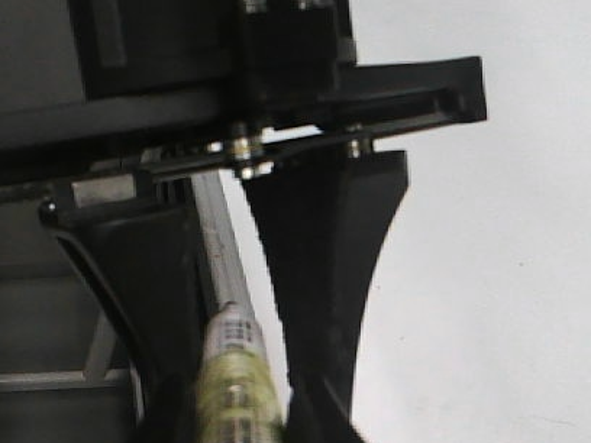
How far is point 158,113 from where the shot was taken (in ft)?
0.476

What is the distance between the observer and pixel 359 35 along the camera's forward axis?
1.669 ft

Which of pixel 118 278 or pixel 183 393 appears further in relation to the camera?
pixel 118 278

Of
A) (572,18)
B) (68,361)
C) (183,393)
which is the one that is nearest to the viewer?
(183,393)

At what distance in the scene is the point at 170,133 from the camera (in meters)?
0.150

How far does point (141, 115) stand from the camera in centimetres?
14.4

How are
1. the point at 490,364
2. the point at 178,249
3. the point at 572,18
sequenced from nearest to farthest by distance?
the point at 178,249 → the point at 490,364 → the point at 572,18

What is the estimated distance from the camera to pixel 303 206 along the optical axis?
188 millimetres

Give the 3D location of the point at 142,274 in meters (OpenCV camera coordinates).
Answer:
(-0.035, 0.012, 0.161)

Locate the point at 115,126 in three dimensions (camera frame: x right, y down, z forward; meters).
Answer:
(-0.036, -0.019, 0.142)

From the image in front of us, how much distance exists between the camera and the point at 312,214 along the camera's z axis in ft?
0.612

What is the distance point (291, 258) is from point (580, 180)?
25.6cm

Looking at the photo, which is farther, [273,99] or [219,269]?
[219,269]

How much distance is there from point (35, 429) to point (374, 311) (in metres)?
0.934

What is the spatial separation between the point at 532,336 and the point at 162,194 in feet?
0.802

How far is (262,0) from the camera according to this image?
0.142 meters

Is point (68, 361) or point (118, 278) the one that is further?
point (68, 361)

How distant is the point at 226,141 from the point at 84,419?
3.689 ft

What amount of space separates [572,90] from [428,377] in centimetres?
19.6

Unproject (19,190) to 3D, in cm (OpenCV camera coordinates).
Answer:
(-5.7, -0.6, 14.4)

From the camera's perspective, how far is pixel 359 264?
0.613 feet

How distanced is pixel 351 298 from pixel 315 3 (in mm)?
78

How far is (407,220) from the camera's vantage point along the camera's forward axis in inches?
16.20
